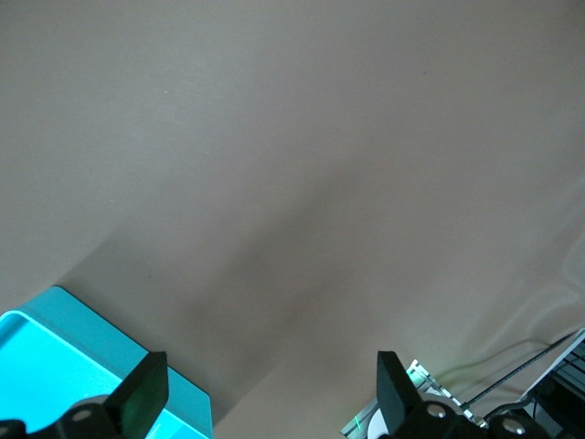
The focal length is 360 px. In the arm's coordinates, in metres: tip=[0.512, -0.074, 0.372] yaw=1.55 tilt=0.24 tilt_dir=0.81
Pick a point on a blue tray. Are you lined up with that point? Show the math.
Blue tray: at (64, 339)
Where the gripper would land: (241, 203)
Offset right in the image ~ -0.222 m
Offset up in the image ~ -0.134 m
Image right, in the arm's axes = (cos(yaw), sin(yaw)) = (cos(1.55), sin(1.55)) = (0.021, 1.000)
Image up, in the arm's axes = (-sin(yaw), cos(yaw)) = (-1.000, 0.021)
Move = offset right * image right + offset up * image up = -0.222 * (0.021, 1.000) + (-0.134) * (-1.000, 0.021) = (0.129, -0.225) m
Goal = tip + move = (0.512, -0.074) + (0.129, -0.225) = (0.641, -0.299) m
Length of the move = sqrt(0.129**2 + (-0.225)**2) = 0.259 m
Lined up (within 0.02 m)? 0.259 >= 0.02, so no
